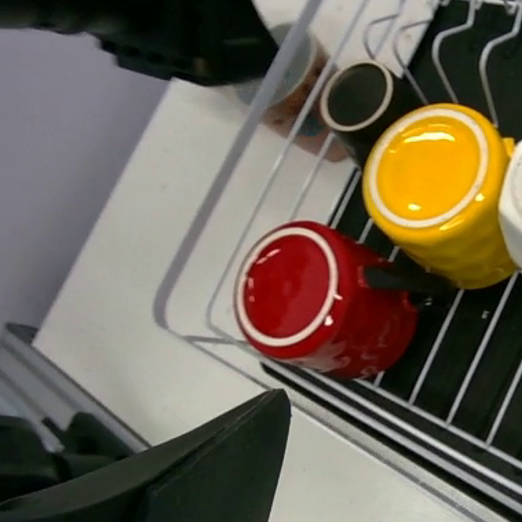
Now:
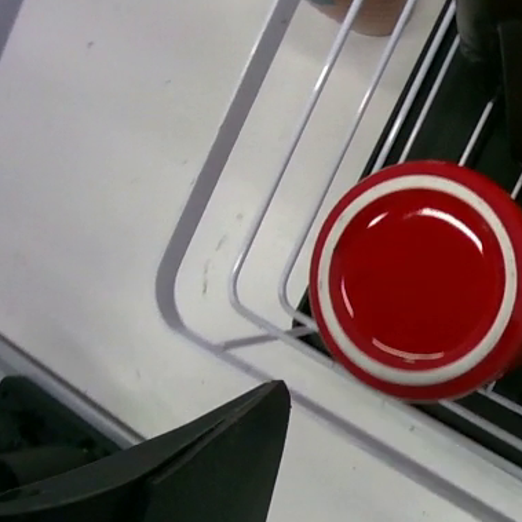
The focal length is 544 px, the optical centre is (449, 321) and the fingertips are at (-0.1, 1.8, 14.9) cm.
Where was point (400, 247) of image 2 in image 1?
[280, 269]
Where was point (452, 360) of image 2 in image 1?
[302, 328]
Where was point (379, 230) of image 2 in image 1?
[270, 260]
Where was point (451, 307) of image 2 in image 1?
[305, 299]
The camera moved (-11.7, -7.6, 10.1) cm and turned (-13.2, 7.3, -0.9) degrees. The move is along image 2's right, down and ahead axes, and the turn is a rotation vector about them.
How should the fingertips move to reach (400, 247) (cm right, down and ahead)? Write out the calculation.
Same point in image 1: (280, 269)
Lens distortion: small
Without the rotation = (280, 269) rotated by (13.2, -7.3, 0.9) degrees = (191, 127)
Parallax in x = 191 - 400 = -209 px
Pixels from centre = 191 - 449 = -258 px
Depth = (focal length * move right - pixels from centre * move ahead) / parallax = (544 * (-11.7) - (-258) * 10.1) / (-209) = (-6364.8 - (-2605.8)) / (-209) = -3759 / (-209) = 18.0 cm
Right of the camera = (x - centre x) * depth / focal length = (400 - 449) * 18.0 / 544 = -1.6 cm
Down from the camera = (y - centre y) * depth / focal length = (247 - 321) * 18.0 / 544 = -2.4 cm
Offset = (right, down, depth) - fingertips = (-1.6, -2.4, 18.0) - (-0.1, 1.8, 14.9) = (-1.5, -4.2, 3.1) cm
If I closed now, would that point be between the fingertips? no
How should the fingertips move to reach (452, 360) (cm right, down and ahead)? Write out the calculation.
Same point in image 1: (302, 328)
Lens distortion: small
Without the rotation = (302, 328) rotated by (13.2, -7.3, 0.9) degrees = (220, 195)
Parallax in x = 220 - 452 = -232 px
Pixels from centre = 220 - 449 = -229 px
Depth = (focal length * move right - pixels from centre * move ahead) / parallax = (544 * (-11.7) - (-229) * 10.1) / (-232) = (-6364.8 - (-2312.9)) / (-232) = -4051.9 / (-232) = 17.5 cm
Right of the camera = (x - centre x) * depth / focal length = (452 - 449) * 17.5 / 544 = 0.1 cm
Down from the camera = (y - centre y) * depth / focal length = (360 - 321) * 17.5 / 544 = 1.3 cm
Offset = (right, down, depth) - fingertips = (0.1, 1.3, 17.5) - (-0.1, 1.8, 14.9) = (0.2, -0.5, 2.6) cm
If I closed now, would that point be between the fingertips? no
